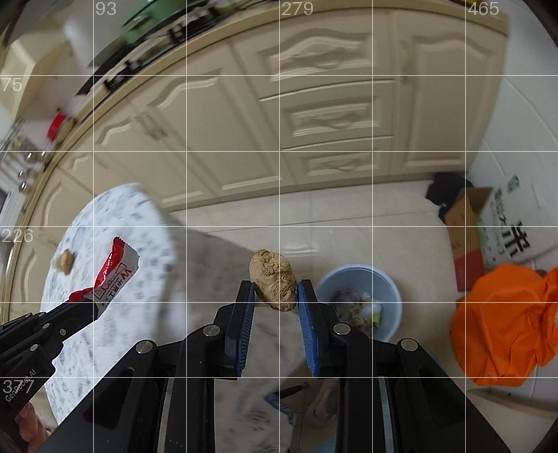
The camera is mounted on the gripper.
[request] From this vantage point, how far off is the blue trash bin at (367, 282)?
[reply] Somewhere near 62.8 cm.
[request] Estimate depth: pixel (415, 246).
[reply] 76.3 cm or so.
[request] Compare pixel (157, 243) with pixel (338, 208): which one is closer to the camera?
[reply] Pixel (157, 243), it seems.
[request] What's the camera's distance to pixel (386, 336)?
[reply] About 49.0 cm from the camera.
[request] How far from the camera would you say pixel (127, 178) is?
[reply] It's about 92.8 cm away.
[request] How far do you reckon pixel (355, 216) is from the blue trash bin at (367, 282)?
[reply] Best guess: 34.2 cm.
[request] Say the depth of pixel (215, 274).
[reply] 27.2 cm or so.
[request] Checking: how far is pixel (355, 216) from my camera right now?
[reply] About 89.6 cm.
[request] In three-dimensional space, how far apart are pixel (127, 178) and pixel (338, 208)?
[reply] They're about 102.1 cm apart.
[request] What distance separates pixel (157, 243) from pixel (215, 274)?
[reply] roughly 9.0 cm
